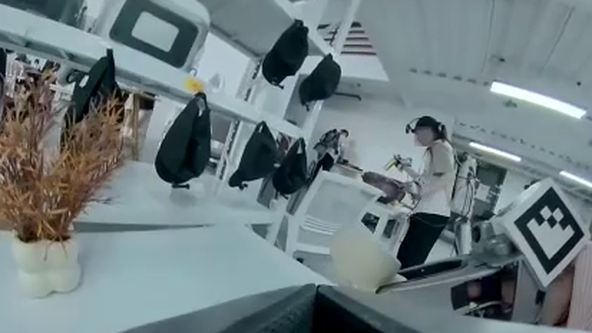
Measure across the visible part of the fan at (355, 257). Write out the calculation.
Actual size: about 6.5 cm
Opposite edges: (334, 234), (381, 287)
Size in pixels = sqrt((381 - 334)^2 + (287 - 234)^2) = 71 px
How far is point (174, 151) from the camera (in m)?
0.51
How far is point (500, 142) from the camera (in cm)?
367.2
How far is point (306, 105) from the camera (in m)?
0.92
